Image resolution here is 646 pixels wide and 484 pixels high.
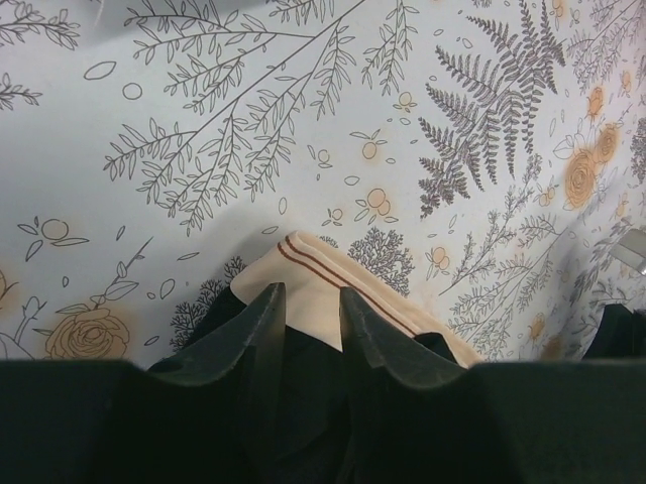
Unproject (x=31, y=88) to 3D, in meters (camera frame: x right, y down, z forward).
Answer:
(-0.090, -0.050, 0.125)

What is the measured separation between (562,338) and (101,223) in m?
0.350

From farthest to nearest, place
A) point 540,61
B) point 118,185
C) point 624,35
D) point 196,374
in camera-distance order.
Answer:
point 624,35 → point 540,61 → point 118,185 → point 196,374

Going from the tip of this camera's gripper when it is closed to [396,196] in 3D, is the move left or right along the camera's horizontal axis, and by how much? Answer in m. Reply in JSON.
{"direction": "right", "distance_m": 0.044}

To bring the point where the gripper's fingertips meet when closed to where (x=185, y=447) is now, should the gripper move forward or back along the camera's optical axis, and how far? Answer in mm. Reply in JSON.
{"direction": "back", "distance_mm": 99}

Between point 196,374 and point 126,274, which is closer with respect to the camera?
point 196,374

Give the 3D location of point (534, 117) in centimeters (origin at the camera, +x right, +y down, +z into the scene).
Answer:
(14.2, -8.3, 25.5)

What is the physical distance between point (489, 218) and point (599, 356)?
5.88 inches

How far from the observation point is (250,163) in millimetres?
165

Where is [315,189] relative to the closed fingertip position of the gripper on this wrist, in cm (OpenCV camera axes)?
(0.2, -4.4, 3.4)

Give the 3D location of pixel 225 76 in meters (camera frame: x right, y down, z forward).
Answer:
(-0.035, -0.066, 0.154)

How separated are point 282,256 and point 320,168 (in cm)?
4.5

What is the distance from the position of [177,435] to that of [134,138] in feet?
0.402

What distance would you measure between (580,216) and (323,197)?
0.236 meters

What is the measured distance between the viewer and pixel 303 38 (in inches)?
6.57

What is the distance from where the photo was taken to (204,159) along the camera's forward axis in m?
0.156

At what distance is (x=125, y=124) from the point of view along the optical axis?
0.140 metres

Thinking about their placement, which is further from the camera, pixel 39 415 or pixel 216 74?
pixel 216 74

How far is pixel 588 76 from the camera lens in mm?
277

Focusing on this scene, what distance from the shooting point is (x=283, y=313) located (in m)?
0.148

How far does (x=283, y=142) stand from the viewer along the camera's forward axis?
0.171 metres

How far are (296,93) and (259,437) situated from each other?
0.135m

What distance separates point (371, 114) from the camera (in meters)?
0.191

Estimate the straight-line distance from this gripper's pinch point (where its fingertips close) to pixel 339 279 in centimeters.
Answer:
3.7

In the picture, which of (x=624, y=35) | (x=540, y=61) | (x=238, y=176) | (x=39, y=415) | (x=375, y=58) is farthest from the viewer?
(x=624, y=35)

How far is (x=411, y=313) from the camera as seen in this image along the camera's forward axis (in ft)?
0.698

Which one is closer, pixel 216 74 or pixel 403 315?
pixel 216 74
